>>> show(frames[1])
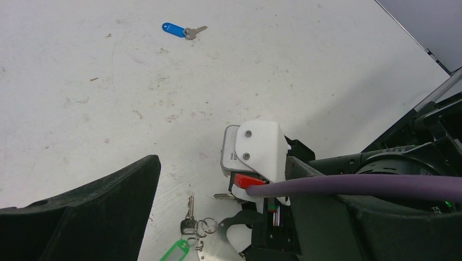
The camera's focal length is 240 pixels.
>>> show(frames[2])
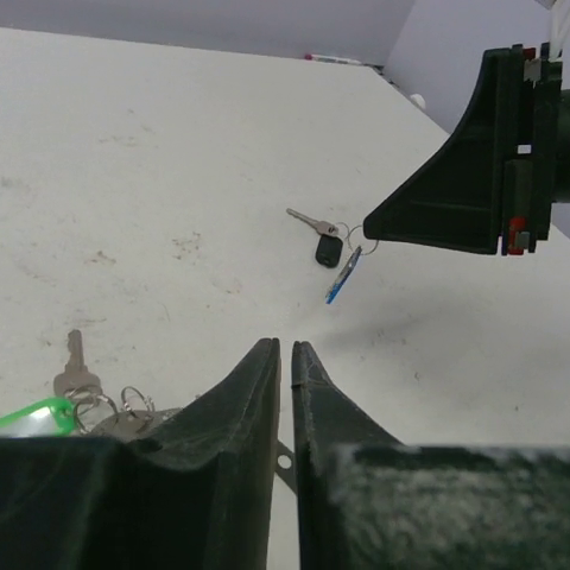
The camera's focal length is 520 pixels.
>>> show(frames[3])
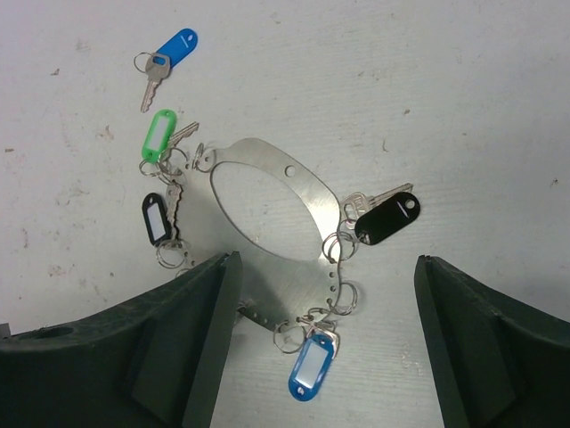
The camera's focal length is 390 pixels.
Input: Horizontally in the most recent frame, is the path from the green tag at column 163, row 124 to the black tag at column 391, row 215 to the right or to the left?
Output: right
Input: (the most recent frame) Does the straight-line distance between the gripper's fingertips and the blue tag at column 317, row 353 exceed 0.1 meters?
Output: yes
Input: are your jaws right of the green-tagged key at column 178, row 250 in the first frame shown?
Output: yes
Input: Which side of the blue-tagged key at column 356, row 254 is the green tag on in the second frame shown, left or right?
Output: left
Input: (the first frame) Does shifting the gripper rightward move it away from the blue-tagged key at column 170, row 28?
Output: yes
